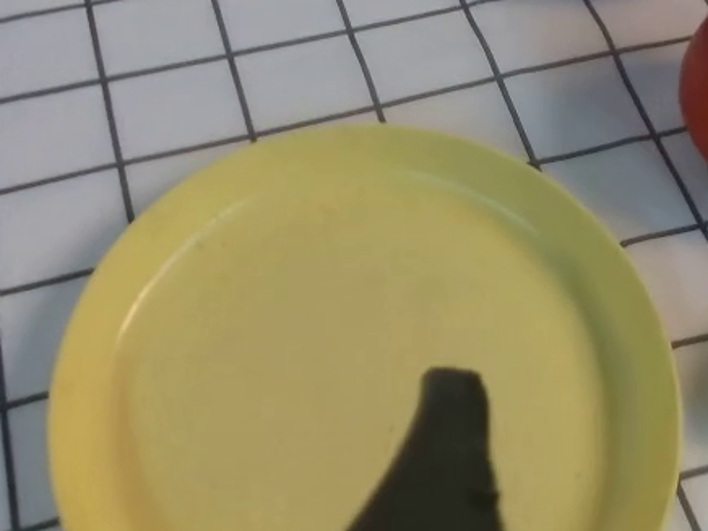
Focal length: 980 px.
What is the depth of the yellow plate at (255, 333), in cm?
29.4
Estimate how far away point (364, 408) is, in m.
0.306
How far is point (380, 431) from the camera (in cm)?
30.3
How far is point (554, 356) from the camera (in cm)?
31.4
